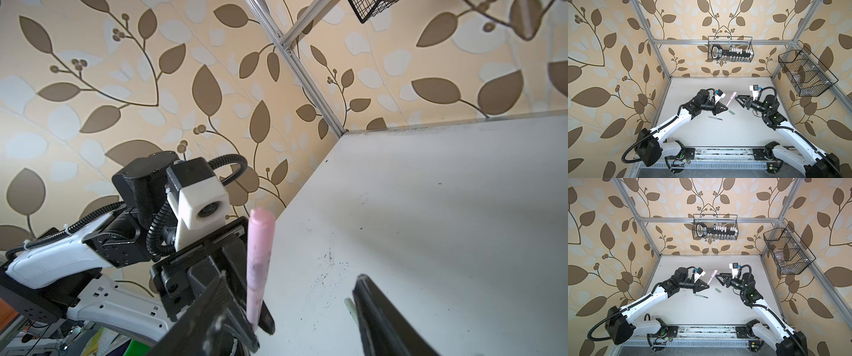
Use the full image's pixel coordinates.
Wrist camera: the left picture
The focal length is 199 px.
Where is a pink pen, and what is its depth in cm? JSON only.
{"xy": [259, 262], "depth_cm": 10.6}
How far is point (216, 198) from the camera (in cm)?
15.2
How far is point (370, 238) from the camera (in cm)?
44.7
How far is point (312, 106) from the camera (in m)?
0.879
